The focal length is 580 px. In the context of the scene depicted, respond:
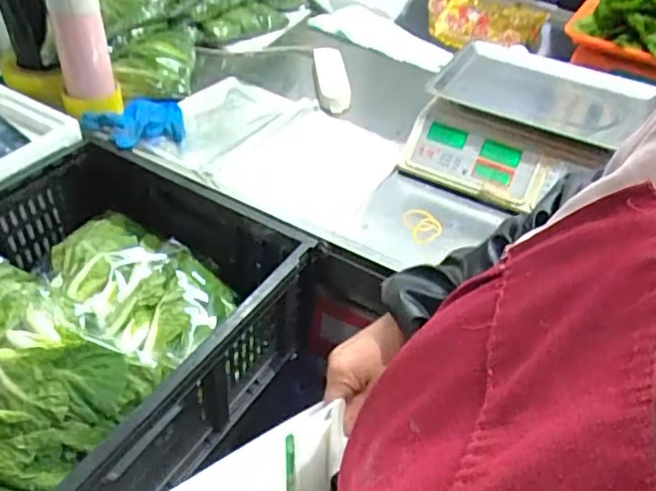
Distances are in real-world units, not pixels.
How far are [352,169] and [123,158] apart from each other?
0.356 metres

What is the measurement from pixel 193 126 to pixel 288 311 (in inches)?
13.88

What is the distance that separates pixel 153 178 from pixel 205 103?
208 millimetres

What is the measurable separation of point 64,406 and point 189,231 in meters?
0.333

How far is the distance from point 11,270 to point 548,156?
2.393ft

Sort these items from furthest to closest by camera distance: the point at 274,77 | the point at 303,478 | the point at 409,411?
the point at 274,77 > the point at 303,478 > the point at 409,411

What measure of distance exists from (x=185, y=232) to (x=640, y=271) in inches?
28.86

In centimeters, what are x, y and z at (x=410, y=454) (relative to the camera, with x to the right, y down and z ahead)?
(4.1, 10.3, 28.2)

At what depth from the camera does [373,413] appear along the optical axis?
32.9 cm

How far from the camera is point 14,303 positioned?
0.712 m

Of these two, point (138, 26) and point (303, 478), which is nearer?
point (303, 478)

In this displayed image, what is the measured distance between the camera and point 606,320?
9.31 inches

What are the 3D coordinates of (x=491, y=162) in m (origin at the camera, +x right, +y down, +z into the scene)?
(0.239, -0.121, 0.845)

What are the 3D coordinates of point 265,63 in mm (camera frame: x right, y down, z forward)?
(-122, -357, 1162)

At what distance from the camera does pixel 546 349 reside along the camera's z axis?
0.251 m

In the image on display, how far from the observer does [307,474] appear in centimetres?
43.0

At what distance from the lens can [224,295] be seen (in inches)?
30.57

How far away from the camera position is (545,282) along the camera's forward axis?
276 mm

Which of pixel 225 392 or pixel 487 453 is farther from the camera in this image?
pixel 225 392

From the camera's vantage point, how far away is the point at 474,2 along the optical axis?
141.7cm

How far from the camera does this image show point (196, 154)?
2.911 feet

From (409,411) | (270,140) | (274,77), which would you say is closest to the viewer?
(409,411)

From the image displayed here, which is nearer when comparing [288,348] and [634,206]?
[634,206]
